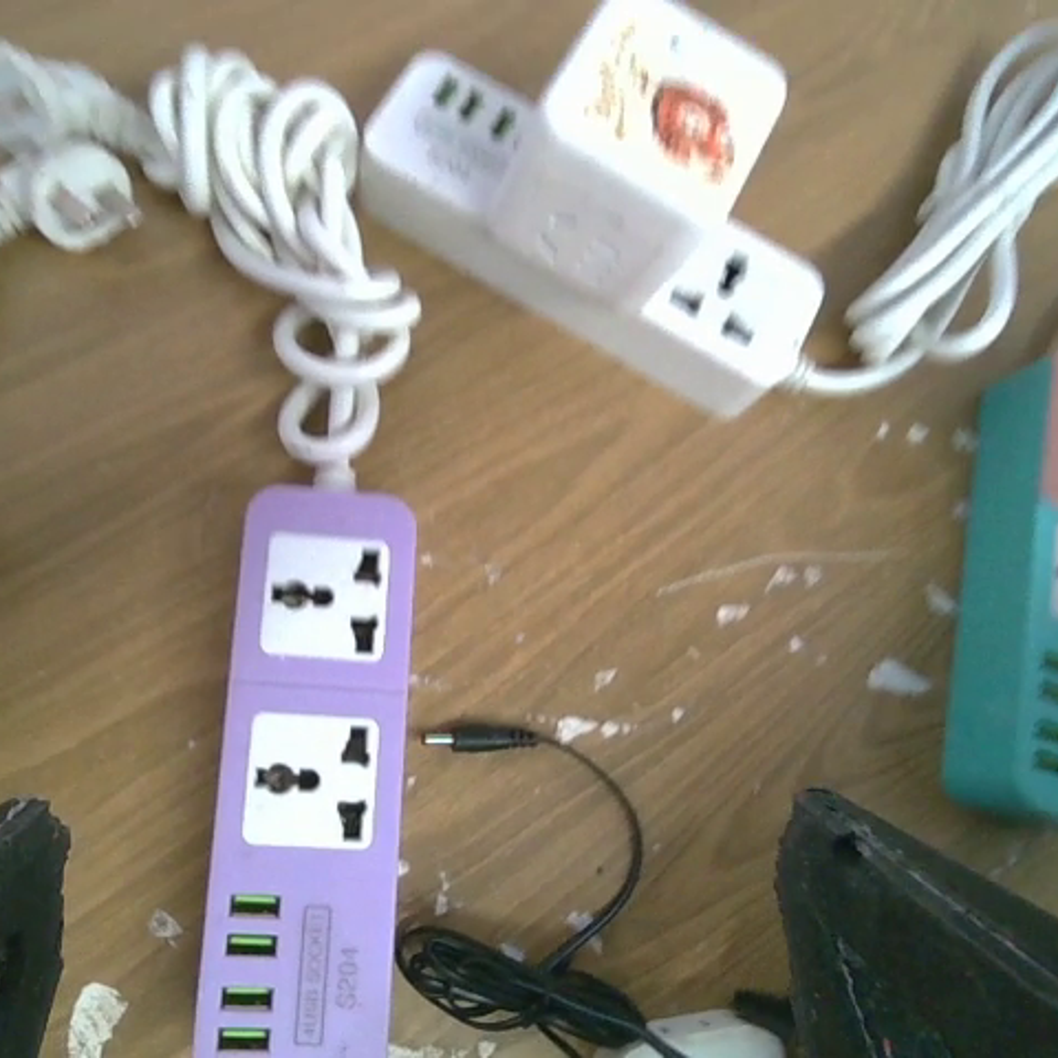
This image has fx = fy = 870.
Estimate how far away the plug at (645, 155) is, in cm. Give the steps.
Actual size ≈ 5.5 cm
Opposite edges: (543, 94), (730, 206)
Size in pixels = √((730 - 543)² + (206 - 94)²) = 218 px
Distance = focal length × actual size / size in pixels = 870 × 5.5 / 218 = 21.9 cm
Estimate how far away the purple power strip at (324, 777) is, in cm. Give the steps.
Actual size ≈ 4.8 cm
Opposite edges: (221, 770), (401, 783)
Size in pixels = √((401 - 221)² + (783 - 770)²) = 180 px
Distance = focal length × actual size / size in pixels = 870 × 4.8 / 180 = 23.2 cm
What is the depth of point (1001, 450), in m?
0.303
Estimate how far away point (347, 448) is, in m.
0.261
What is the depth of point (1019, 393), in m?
0.303
